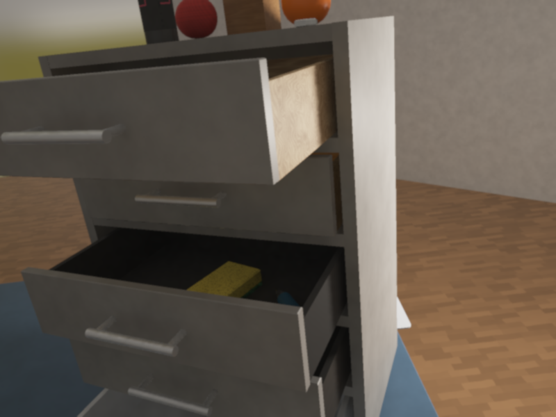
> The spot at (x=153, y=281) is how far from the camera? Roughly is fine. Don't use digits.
Seventy centimetres.
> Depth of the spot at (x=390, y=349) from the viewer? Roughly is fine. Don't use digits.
Eighty centimetres.
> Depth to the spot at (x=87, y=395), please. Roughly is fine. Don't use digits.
Eighty-four centimetres.
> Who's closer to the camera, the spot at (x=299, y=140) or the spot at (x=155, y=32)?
The spot at (x=299, y=140).
